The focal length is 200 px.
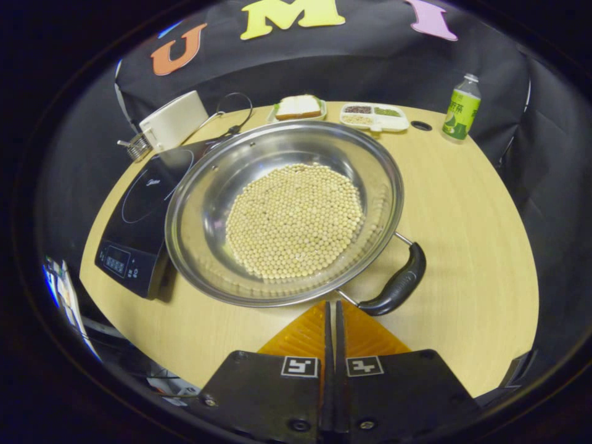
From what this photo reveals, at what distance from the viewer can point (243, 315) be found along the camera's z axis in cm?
20.4

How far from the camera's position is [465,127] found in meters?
0.260

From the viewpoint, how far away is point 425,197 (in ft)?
0.809

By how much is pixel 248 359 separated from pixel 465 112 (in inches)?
20.08

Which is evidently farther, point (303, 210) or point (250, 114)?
point (250, 114)

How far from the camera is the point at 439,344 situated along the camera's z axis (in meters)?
0.131

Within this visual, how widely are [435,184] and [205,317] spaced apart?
1.328 ft

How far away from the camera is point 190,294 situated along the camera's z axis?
0.229 meters

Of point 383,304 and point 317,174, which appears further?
point 317,174

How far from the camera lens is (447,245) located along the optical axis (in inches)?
7.74

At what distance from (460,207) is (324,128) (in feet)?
0.794

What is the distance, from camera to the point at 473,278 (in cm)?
16.0

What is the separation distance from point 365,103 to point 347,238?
49.8 centimetres

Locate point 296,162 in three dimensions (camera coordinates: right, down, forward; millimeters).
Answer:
(-2, -100, 284)

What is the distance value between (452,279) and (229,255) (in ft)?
0.885

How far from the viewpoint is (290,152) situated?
0.280 meters

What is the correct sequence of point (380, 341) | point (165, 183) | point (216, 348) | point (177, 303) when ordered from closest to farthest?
1. point (380, 341)
2. point (216, 348)
3. point (177, 303)
4. point (165, 183)

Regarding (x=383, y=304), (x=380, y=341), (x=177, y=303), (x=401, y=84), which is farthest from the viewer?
(x=401, y=84)

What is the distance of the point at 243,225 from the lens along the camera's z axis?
24.8 cm

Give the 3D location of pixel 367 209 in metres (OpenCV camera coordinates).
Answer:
(0.080, -0.016, 0.212)

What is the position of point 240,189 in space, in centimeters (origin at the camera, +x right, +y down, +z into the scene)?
(-8.3, -5.4, 28.1)

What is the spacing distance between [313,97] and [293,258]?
1.713ft
